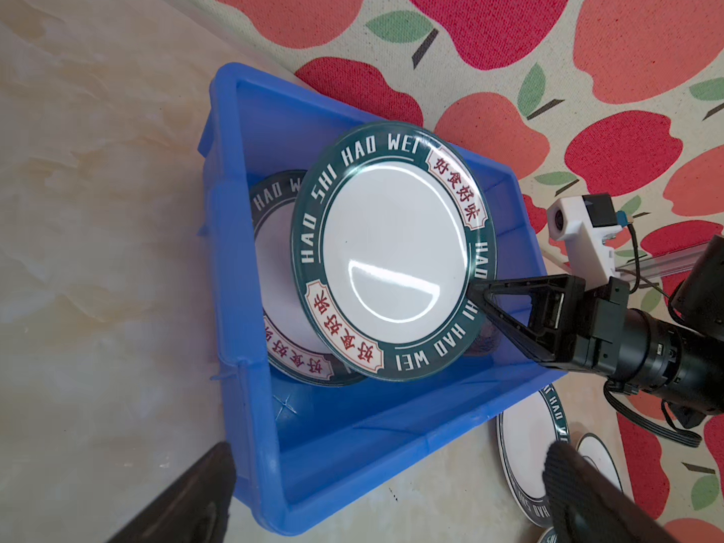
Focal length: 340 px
### For this image, determine the depth of the tilted plate located at column 386, row 251. Use a full sentence.
From the lens, the tilted plate located at column 386, row 251 is about 26.6 centimetres away.

### Which one is more distant from the lens: pixel column 4, row 9 or pixel column 11, row 502? Use a full sentence.
Between pixel column 4, row 9 and pixel column 11, row 502, the object deeper in the scene is pixel column 4, row 9.

### What's the distance between the tilted plate located at column 386, row 251 and pixel column 165, row 381? Use a full sentence.
Measured point to point, the tilted plate located at column 386, row 251 and pixel column 165, row 381 are 17.1 centimetres apart.

### From pixel column 248, row 58, how far is pixel column 367, row 147? Use a full sentence.
Measured in 3D, the distance from pixel column 248, row 58 to pixel column 367, row 147 is 19.4 centimetres.

### What depth does the camera see pixel column 1, row 265 at? Use a full sentence.
From the viewpoint of this photo, pixel column 1, row 265 is 20.5 centimetres away.

### Need depth of pixel column 297, row 391 from the camera. Tell me briefly.
Pixel column 297, row 391 sits 27.3 centimetres from the camera.

### How far away from the viewer does pixel column 165, row 381 sit? Use a full sentence.
In this image, the depth of pixel column 165, row 381 is roughly 23.2 centimetres.

